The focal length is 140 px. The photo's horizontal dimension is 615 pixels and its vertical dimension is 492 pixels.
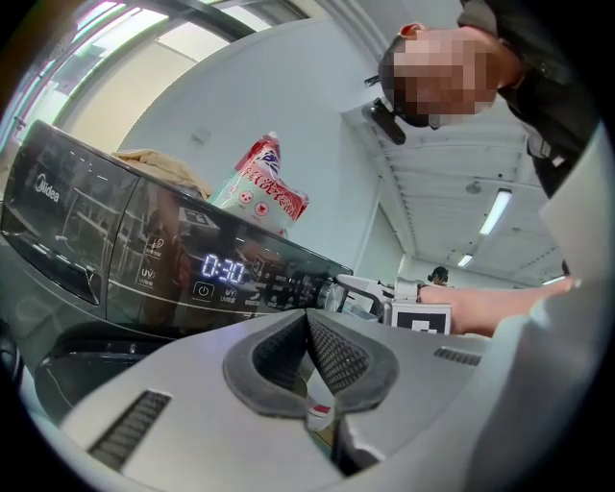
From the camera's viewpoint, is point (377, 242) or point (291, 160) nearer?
point (291, 160)

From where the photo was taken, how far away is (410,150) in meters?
1.509

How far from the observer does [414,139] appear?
133.4 cm

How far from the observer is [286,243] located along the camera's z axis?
0.572 ft

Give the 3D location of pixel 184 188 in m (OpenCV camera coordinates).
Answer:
(-0.260, -0.115, 0.244)

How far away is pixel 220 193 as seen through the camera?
23.7 centimetres

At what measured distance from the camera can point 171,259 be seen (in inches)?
3.68

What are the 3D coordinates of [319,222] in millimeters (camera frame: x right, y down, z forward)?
(123, -185, 1306)

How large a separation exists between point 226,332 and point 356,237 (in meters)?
1.889

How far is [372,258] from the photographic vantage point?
8.588 ft

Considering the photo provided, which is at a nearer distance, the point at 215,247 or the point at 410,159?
the point at 215,247

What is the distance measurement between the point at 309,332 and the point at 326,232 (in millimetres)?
1319

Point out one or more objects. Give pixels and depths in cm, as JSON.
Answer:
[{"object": "lit display", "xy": [222, 269], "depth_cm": 12.5}, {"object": "red-and-white bag", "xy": [269, 183], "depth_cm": 24.8}]

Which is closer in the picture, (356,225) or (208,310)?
(208,310)

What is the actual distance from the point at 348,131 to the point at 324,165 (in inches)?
25.90

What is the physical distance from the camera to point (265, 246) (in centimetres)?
15.5

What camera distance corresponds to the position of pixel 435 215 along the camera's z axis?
2460 millimetres

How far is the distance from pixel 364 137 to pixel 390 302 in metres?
2.046
